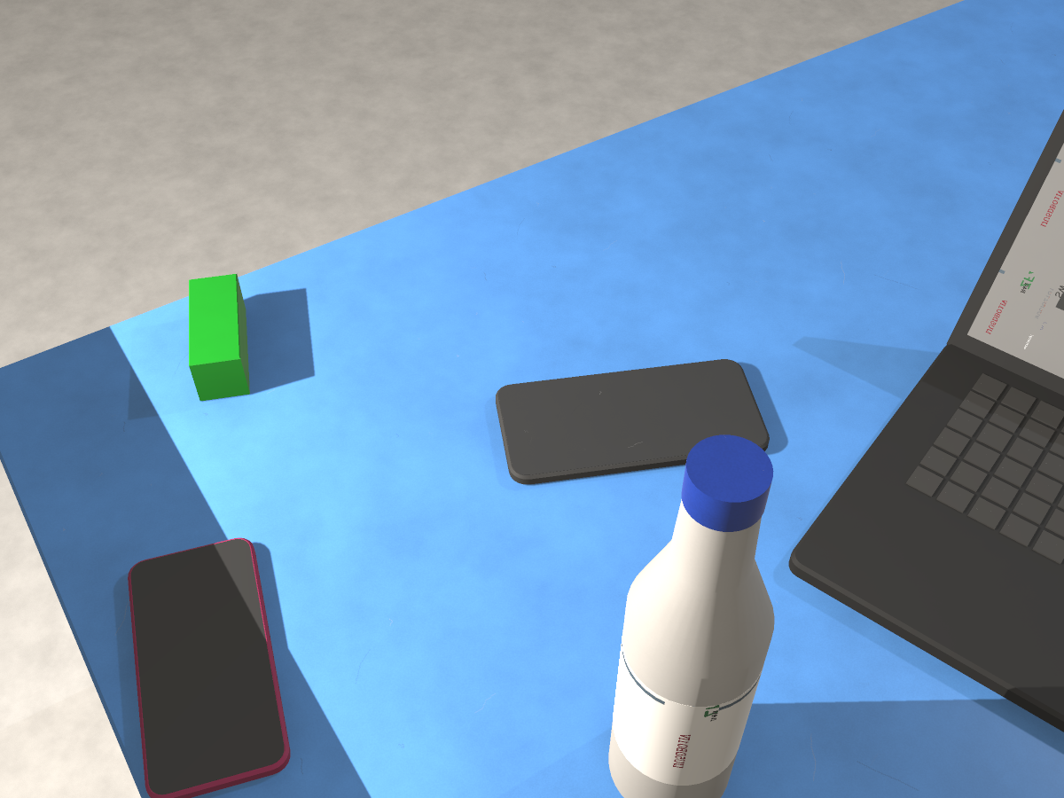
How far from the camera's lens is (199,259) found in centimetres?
211.1

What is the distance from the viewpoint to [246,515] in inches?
26.30

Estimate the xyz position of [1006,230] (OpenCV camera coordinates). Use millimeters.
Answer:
(298, -105, 719)

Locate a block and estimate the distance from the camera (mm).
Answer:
[218,338], 719 mm

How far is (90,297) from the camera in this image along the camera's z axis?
204.1cm

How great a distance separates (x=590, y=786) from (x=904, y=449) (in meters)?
0.282

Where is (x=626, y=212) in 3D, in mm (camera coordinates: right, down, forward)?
(70, -139, 857)

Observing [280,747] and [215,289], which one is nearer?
[280,747]

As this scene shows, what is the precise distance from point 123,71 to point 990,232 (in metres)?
2.181

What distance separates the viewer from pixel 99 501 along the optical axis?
675mm

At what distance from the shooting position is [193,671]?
0.591 m

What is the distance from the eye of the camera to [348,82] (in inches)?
98.68

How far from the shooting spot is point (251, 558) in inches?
25.12

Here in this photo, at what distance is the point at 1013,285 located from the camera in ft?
2.367

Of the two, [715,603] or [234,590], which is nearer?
[715,603]

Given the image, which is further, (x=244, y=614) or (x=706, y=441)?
(x=244, y=614)

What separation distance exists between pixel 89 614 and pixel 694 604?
1.182ft

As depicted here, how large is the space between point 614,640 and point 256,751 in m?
0.191
